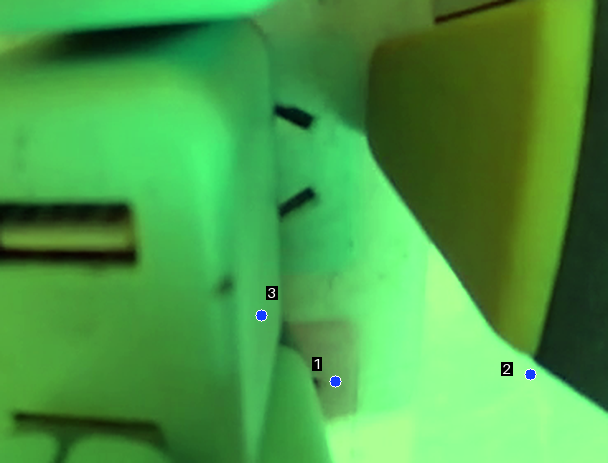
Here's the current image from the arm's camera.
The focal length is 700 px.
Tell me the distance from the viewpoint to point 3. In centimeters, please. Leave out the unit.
7.0
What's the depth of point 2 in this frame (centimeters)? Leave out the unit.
15.3
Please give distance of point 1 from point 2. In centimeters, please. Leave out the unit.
6.7
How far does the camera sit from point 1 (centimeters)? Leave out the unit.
10.8
